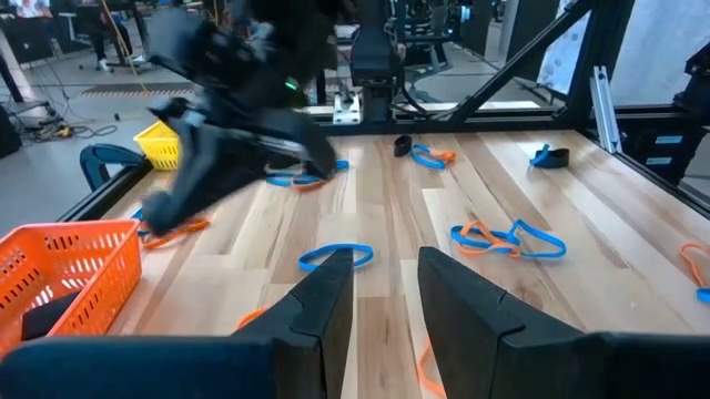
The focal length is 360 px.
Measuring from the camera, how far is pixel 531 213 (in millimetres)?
429

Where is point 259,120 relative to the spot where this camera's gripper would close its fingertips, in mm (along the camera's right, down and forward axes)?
(-72, -71, 118)

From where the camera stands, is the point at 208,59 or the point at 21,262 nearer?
the point at 208,59

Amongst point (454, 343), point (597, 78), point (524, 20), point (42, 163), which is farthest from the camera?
point (524, 20)

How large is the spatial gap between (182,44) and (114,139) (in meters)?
3.522

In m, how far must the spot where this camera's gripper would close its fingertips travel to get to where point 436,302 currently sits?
0.024

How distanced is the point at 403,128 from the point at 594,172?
12.14 inches

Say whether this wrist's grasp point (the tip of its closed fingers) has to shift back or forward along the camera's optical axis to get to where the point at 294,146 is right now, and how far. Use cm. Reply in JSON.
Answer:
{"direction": "forward", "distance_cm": 11.2}

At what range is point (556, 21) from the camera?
0.578 meters

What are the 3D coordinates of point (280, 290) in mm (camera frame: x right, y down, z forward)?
(-71, 82, 333)

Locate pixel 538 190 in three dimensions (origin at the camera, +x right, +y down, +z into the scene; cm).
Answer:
(24.0, -1.6, 47.5)

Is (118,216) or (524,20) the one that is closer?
(118,216)

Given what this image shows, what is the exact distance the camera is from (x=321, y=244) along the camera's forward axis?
15.36 inches

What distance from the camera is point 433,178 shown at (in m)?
0.511

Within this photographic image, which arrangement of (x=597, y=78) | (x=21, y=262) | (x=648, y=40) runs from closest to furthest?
(x=21, y=262)
(x=597, y=78)
(x=648, y=40)

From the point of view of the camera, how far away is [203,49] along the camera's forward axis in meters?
0.217

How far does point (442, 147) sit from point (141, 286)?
468mm

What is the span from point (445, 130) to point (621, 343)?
653 millimetres

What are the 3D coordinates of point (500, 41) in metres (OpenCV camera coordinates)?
(1.638, -1.838, 4.072)

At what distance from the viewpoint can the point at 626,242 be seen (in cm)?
37.7

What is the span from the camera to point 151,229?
10.07 inches

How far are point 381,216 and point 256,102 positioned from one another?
22.5 cm

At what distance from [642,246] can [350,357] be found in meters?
0.327

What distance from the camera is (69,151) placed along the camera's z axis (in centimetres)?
288.9

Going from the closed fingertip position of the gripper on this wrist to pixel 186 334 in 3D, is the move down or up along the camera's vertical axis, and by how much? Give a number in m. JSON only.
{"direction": "down", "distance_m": 0.089}

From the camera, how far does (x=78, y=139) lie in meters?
3.100

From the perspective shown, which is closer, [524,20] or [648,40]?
[648,40]
